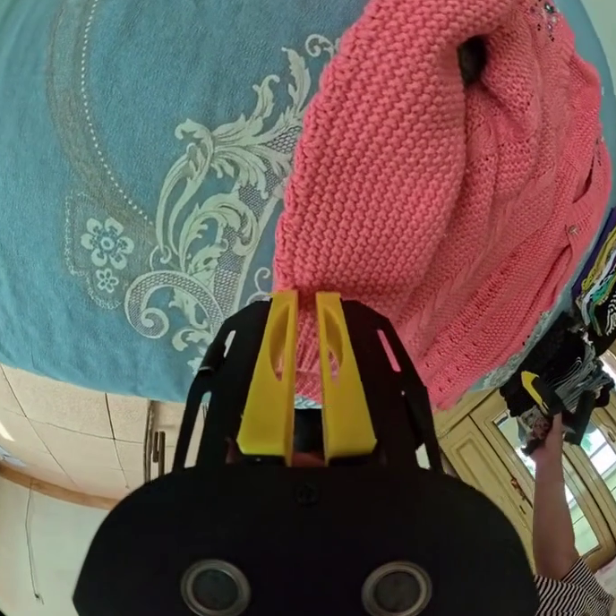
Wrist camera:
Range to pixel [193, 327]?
19.8 centimeters.
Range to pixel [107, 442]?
107.2 centimeters.
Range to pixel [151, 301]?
17.2 centimeters.
